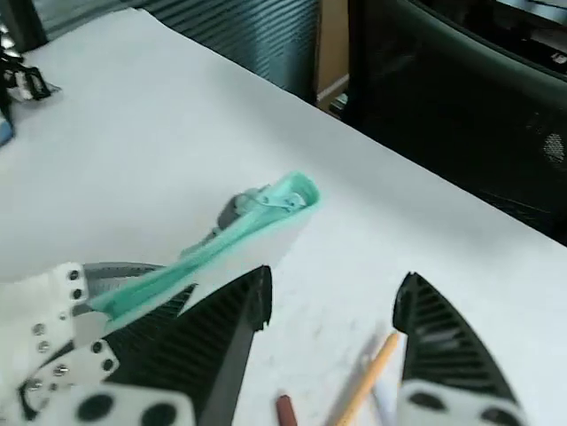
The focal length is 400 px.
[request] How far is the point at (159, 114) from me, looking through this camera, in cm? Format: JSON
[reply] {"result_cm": 54.3}
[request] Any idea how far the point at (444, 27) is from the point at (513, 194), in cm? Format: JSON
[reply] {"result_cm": 27.4}
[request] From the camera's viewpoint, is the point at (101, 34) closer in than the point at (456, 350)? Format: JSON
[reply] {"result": false}
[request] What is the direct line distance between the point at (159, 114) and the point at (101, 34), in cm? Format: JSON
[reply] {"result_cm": 21.3}
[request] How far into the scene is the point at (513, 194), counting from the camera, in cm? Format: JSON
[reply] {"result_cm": 55.7}
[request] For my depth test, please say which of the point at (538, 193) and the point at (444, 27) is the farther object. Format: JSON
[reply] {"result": "point at (538, 193)"}
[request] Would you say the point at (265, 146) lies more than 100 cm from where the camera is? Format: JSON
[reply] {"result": false}
